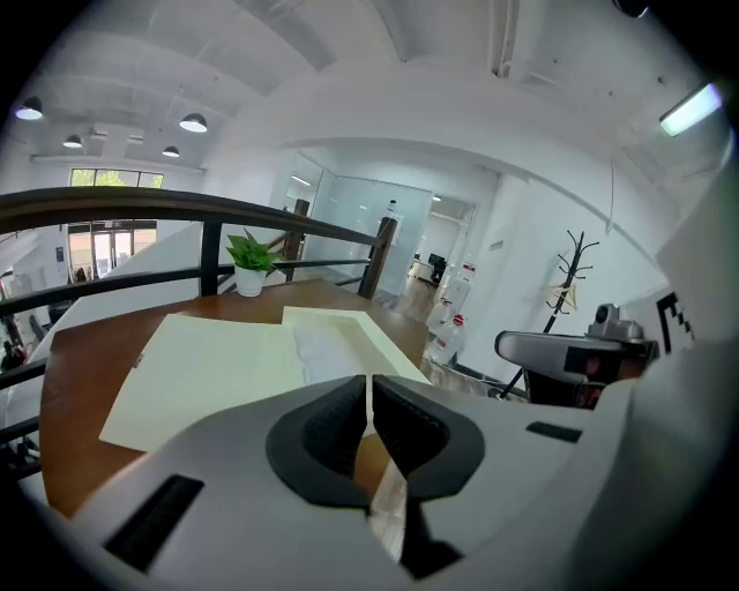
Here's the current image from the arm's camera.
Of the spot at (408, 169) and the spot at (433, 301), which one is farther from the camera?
spot at (433, 301)
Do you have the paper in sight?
Yes
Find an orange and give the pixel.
No orange visible
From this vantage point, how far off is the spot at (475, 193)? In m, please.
2.74
